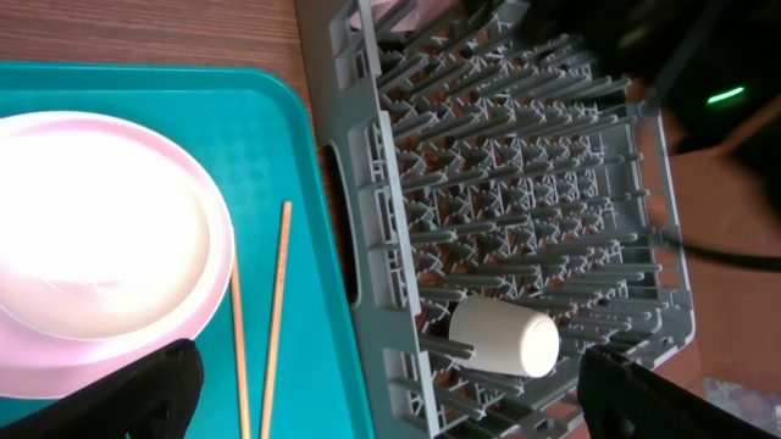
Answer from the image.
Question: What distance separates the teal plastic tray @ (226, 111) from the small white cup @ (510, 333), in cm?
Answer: Just about 31.6cm.

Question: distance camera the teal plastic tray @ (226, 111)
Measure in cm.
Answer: Roughly 33.9cm from the viewpoint.

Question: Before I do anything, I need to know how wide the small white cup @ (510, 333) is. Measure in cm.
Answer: I'd put it at 6.5cm.

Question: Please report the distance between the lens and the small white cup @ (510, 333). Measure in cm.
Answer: 35.4cm or so.

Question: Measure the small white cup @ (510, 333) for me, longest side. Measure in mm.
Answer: 103mm or so.

